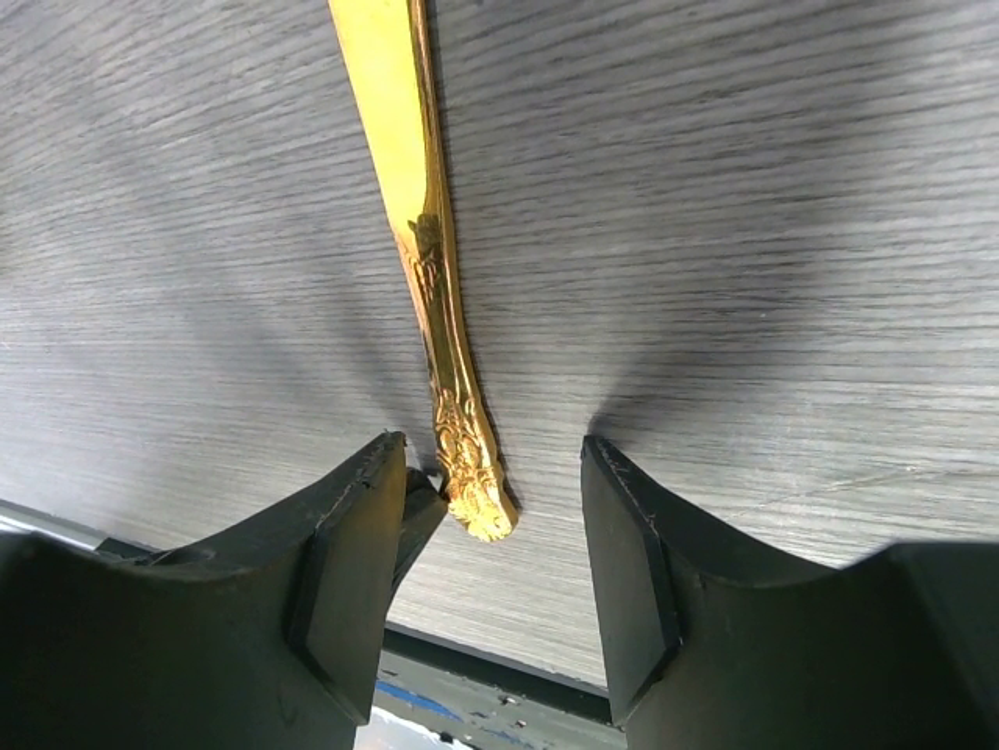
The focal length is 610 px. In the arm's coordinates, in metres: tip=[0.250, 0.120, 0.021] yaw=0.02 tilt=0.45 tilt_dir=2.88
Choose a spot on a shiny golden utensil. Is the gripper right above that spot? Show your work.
Shiny golden utensil: pixel (383, 35)
Going straight down, the gripper lands at: (509, 417)
Error right in the picture ≈ -0.021 m
Error up in the picture ≈ 0.087 m
Picture right, in the arm's axes = (cos(yaw), sin(yaw)) = (cos(0.02), sin(0.02)) = (1.000, 0.020)
Picture up, in the arm's axes = (-sin(yaw), cos(yaw)) = (-0.020, 1.000)
Move = error right × picture right + error up × picture up = -0.021 × (1.000, 0.020) + 0.087 × (-0.020, 1.000) = (-0.023, 0.087) m
Target = tip + move = (0.250, 0.120) + (-0.023, 0.087) = (0.227, 0.207) m
Length of the move = √((-0.023)² + 0.087²) = 0.090 m
Lined up (within 0.02 m)? 0.090 ≥ 0.02, so no
